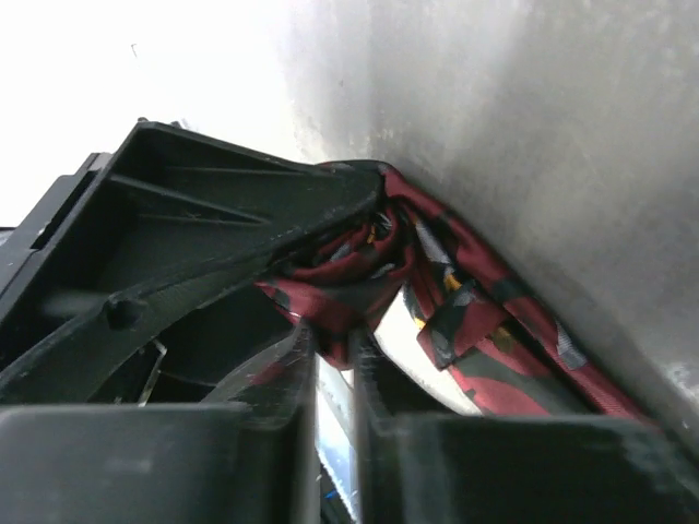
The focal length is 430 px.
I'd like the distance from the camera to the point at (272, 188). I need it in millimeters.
132 mm
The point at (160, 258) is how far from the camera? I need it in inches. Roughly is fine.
5 in
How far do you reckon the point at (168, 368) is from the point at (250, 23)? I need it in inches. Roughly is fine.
6 in
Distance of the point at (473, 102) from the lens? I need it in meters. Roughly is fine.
0.10 m
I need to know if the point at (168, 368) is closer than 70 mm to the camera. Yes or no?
no
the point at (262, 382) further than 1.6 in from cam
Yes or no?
yes
